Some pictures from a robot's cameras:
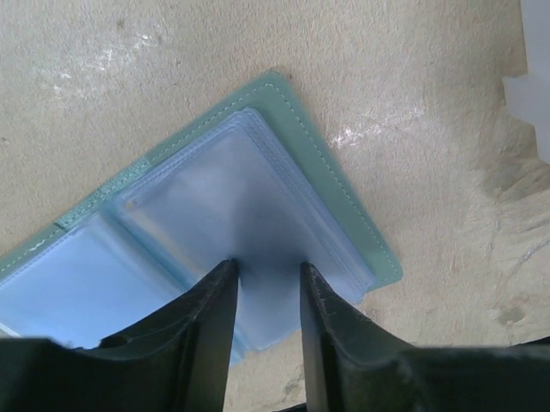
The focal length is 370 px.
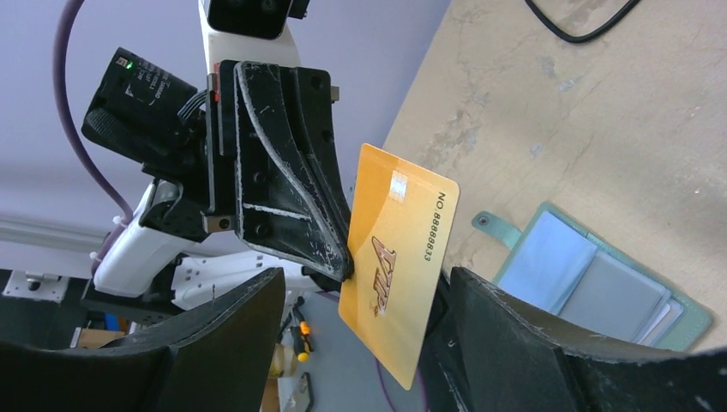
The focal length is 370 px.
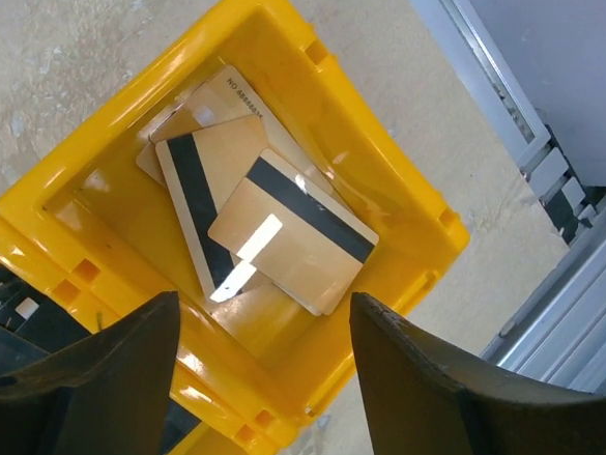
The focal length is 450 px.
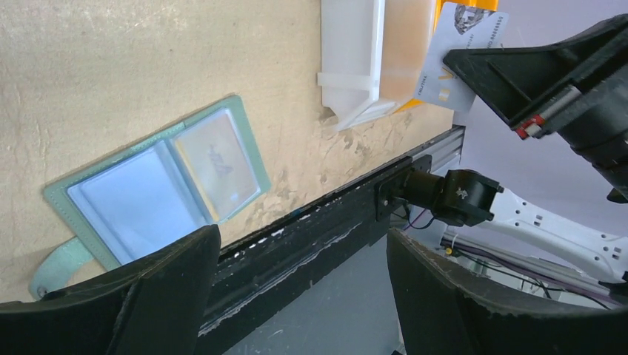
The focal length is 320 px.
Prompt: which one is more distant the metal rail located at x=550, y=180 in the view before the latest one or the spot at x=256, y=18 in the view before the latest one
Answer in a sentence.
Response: As for the metal rail located at x=550, y=180 in the view before the latest one and the spot at x=256, y=18 in the view before the latest one, the farther away is the metal rail located at x=550, y=180 in the view before the latest one.

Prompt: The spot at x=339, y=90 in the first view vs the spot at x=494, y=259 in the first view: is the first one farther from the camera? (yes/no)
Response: No

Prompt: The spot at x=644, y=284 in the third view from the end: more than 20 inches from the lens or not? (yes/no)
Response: No

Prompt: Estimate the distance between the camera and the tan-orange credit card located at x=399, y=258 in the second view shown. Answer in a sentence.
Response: Seen from the camera, the tan-orange credit card located at x=399, y=258 in the second view shown lies at a depth of 5.5 inches.

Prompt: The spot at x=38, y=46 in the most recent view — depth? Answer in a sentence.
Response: From where the picture was taken, the spot at x=38, y=46 in the most recent view is about 7.2 inches away.

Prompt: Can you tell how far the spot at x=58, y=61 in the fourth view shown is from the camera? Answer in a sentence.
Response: The spot at x=58, y=61 in the fourth view shown has a depth from the camera of 7.5 inches.

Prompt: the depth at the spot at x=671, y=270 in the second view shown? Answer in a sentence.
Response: From where the picture was taken, the spot at x=671, y=270 in the second view shown is about 10.1 inches away.

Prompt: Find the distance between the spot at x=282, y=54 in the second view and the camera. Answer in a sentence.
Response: The spot at x=282, y=54 in the second view sits 8.8 inches from the camera.

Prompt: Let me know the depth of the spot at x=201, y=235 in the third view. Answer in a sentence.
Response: From the lens, the spot at x=201, y=235 in the third view is about 8.7 inches away.

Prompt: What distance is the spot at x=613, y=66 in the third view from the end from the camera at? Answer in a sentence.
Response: From the look of it, the spot at x=613, y=66 in the third view from the end is 13.0 inches from the camera.

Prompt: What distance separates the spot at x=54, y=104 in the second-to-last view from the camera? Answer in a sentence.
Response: The camera sees the spot at x=54, y=104 in the second-to-last view at a depth of 7.8 inches.

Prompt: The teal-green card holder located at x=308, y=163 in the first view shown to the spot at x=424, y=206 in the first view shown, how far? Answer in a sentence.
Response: A string stretched from the teal-green card holder located at x=308, y=163 in the first view shown to the spot at x=424, y=206 in the first view shown would measure 2.1 inches.

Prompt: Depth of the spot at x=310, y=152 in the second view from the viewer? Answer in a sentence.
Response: The scene depth at the spot at x=310, y=152 in the second view is 7.8 inches.

